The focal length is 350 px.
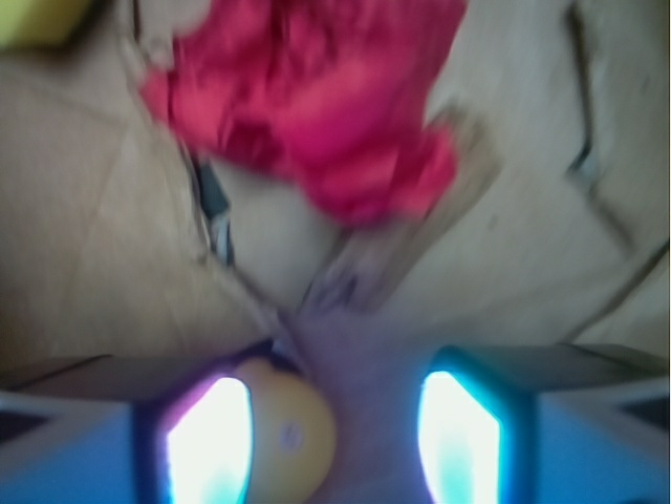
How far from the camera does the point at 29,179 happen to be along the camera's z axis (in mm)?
88

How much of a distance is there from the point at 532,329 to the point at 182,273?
9.7 centimetres

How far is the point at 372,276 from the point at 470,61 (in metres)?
0.062

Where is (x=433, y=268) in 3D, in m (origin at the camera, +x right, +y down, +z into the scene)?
(0.031, 0.003, 0.095)

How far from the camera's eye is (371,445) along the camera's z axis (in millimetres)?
93

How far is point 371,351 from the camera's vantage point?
3.77 inches

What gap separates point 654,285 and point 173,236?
0.131 m

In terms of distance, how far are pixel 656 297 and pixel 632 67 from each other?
0.064 metres

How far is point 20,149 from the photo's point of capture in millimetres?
87

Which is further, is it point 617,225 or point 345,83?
point 617,225

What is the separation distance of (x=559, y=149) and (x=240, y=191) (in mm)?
87

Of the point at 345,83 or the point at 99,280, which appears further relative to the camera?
the point at 99,280

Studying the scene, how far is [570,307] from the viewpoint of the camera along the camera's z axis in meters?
0.094

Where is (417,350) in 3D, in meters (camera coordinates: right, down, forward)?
(0.028, 0.026, 0.096)

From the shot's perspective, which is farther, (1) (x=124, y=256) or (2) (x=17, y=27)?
(1) (x=124, y=256)

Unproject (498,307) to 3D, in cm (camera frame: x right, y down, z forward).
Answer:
(5.0, 1.4, 9.5)

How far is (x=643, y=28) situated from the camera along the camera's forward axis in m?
0.082

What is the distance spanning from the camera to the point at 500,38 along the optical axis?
0.085 metres

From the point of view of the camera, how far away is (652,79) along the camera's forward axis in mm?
84

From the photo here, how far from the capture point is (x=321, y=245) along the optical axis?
9.3 cm

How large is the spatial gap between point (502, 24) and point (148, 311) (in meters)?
0.121
